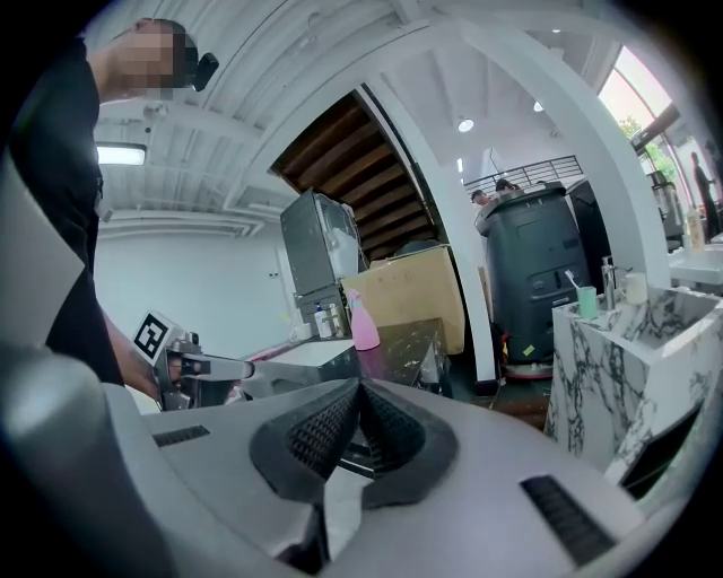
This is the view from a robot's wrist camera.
Prompt: quick q: pixel (385, 145) farther from cam than pixel (354, 315)? True or false?
Response: True

Prompt: Say the depth of the bottle seen at (364, 323).
Response: ~0.524 metres

Prompt: Can you tell how far pixel (268, 182) is from the camera?
Response: ~1.694 metres

Prompt: For pixel (259, 369) and pixel (406, 317), which is farther from the camera?
Response: Pixel (406, 317)

Prompt: From the camera's point of view, which is nearer: pixel (258, 230) or pixel (354, 159)?
Response: Pixel (354, 159)

